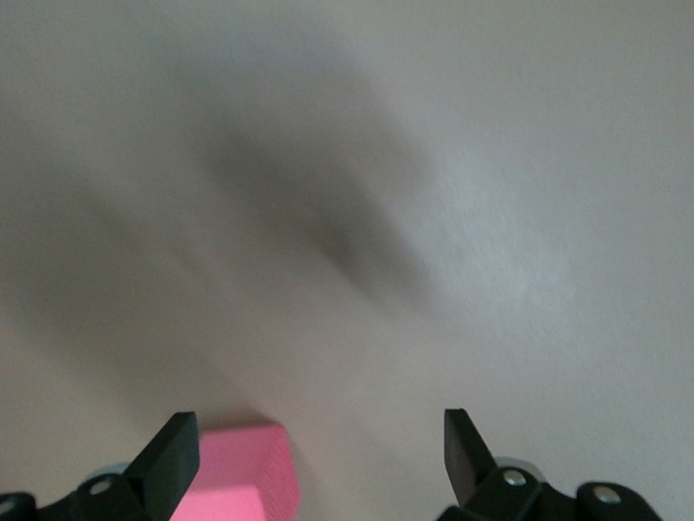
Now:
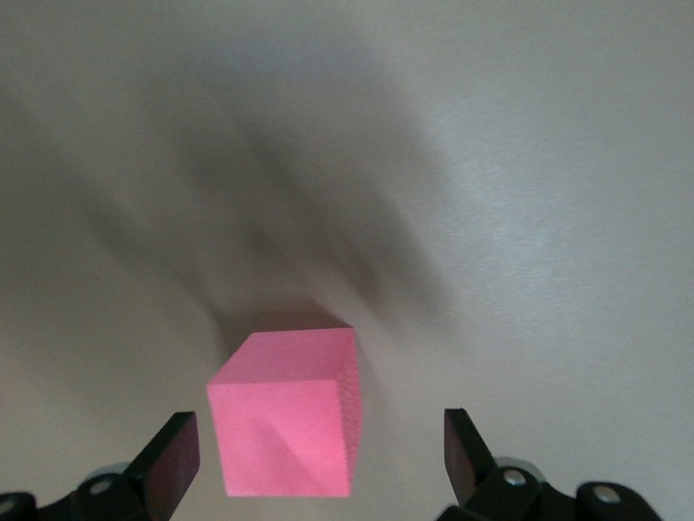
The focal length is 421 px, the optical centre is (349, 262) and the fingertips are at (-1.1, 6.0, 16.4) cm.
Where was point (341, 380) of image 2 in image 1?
[263, 481]
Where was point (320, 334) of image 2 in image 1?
[251, 435]
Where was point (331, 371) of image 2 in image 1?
[254, 475]
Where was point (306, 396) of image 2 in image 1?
[232, 502]
